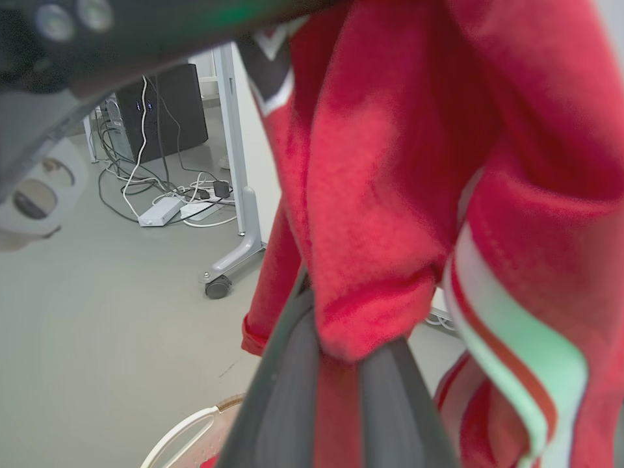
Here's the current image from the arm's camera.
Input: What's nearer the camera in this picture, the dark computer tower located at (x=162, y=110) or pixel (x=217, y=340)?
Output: pixel (x=217, y=340)
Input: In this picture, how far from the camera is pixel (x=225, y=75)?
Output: approximately 715 millimetres
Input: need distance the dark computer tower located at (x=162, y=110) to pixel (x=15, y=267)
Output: approximately 1020 millimetres
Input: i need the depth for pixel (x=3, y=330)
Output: approximately 765 millimetres
